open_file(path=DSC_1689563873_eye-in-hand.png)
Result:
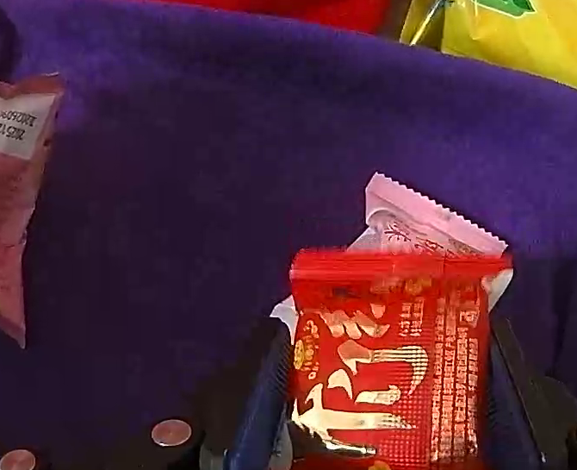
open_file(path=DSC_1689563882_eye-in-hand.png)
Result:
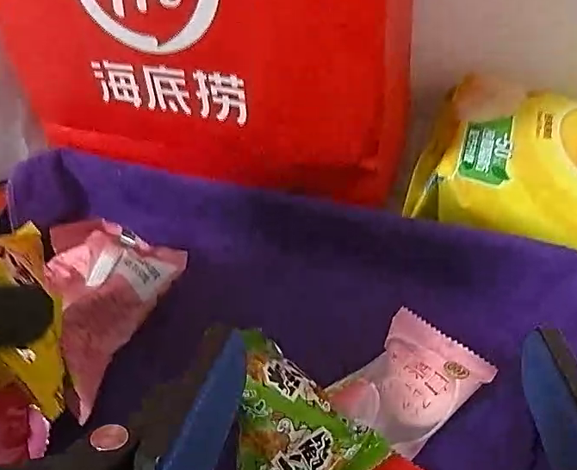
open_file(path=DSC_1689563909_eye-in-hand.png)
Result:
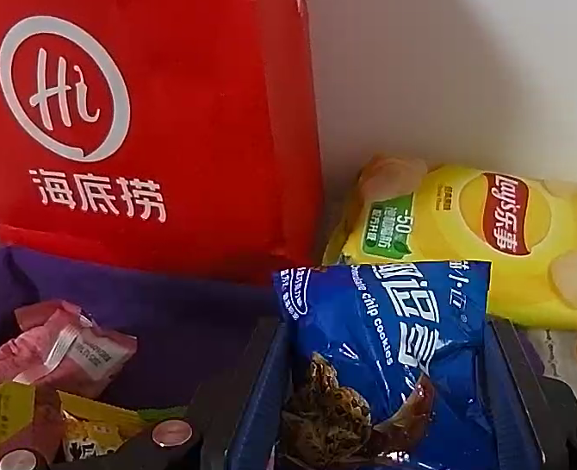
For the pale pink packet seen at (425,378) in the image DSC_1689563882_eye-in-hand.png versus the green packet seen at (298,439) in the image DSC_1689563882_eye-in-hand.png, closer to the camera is the green packet.
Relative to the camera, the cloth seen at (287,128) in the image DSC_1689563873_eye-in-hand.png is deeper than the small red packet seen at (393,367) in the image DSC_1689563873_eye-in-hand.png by 11cm.
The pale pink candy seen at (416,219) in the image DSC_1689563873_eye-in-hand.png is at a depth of 18cm.
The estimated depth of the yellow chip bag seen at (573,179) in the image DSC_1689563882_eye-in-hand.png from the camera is 25cm.
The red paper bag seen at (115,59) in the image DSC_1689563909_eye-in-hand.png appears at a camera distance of 22cm.
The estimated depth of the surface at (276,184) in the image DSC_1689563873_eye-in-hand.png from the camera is 20cm.
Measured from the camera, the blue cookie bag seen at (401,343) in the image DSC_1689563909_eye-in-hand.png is 11cm away.
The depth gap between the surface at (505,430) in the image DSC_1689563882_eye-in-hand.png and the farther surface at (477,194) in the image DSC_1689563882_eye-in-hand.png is 5cm.
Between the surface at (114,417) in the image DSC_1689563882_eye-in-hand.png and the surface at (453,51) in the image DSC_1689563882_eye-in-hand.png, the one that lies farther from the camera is the surface at (453,51) in the image DSC_1689563882_eye-in-hand.png.
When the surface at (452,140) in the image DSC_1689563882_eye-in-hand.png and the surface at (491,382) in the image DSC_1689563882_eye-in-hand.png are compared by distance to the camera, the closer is the surface at (491,382) in the image DSC_1689563882_eye-in-hand.png.
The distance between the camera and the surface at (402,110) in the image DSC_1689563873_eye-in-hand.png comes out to 20cm.
